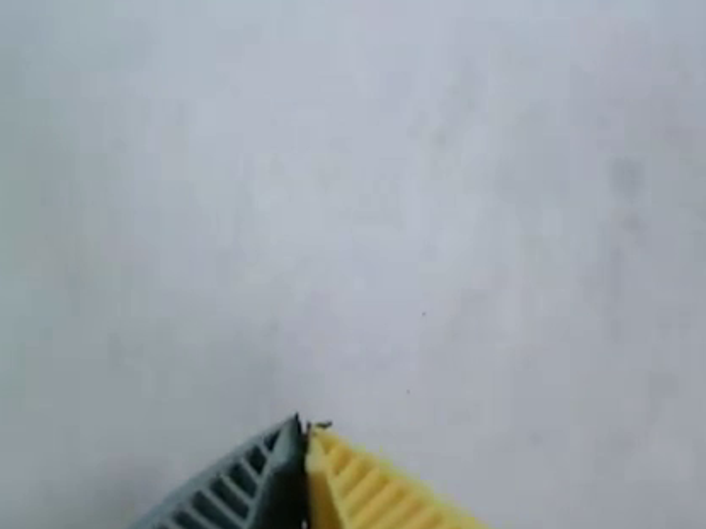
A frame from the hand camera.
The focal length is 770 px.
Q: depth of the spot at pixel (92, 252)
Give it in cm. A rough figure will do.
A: 17
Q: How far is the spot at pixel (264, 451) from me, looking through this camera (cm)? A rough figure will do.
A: 12
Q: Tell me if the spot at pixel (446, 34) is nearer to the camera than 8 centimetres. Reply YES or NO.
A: NO
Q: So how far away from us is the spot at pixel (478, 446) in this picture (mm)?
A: 156
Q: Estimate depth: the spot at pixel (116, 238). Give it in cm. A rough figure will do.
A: 17
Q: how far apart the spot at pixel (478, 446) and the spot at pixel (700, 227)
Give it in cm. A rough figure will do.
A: 7
